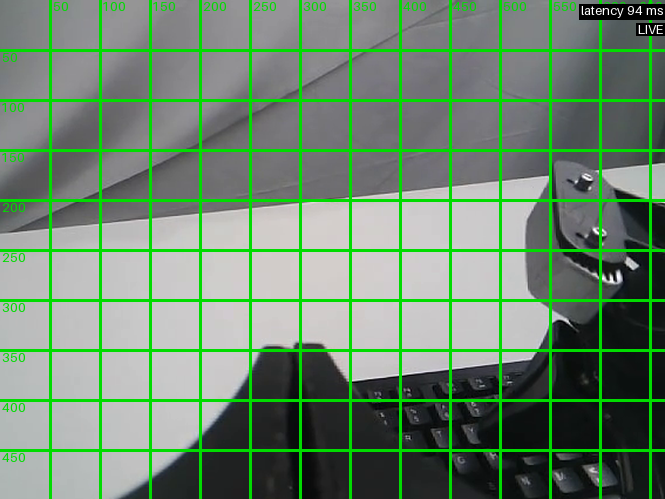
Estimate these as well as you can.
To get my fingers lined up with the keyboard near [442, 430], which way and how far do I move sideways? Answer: From here, 8.8 centimeters to the right.
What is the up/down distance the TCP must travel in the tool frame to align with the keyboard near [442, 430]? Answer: Moving 14.0 centimeters down aligns it.
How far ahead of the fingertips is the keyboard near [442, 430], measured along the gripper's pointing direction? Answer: Close to 17.7 centimeters.
